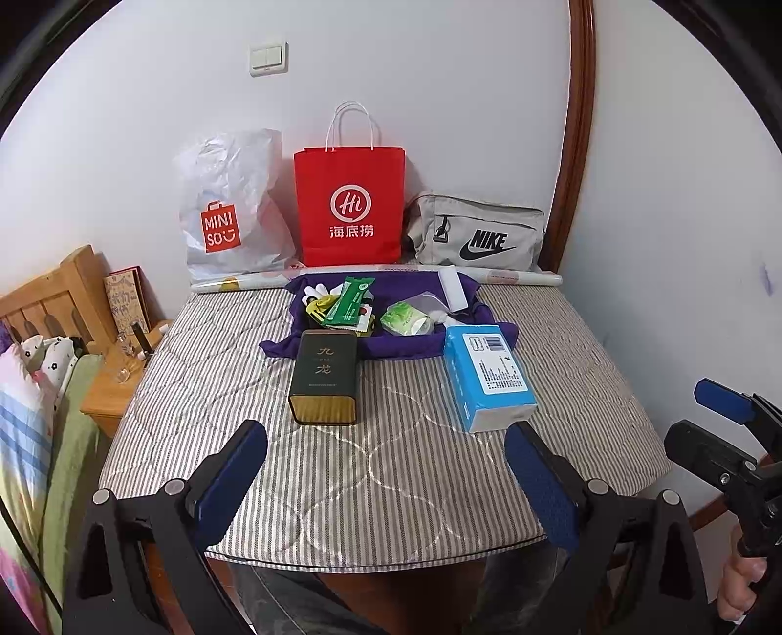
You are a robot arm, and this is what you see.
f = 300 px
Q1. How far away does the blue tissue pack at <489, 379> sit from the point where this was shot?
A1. It's roughly 36.9 centimeters from the lens.

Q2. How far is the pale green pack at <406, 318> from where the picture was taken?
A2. 49.7 centimeters or so.

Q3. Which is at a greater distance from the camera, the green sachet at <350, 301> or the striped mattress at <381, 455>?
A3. Probably the green sachet.

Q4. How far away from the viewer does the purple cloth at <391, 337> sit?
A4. 45.6 centimeters or so.

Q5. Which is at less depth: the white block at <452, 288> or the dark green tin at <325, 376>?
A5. the dark green tin

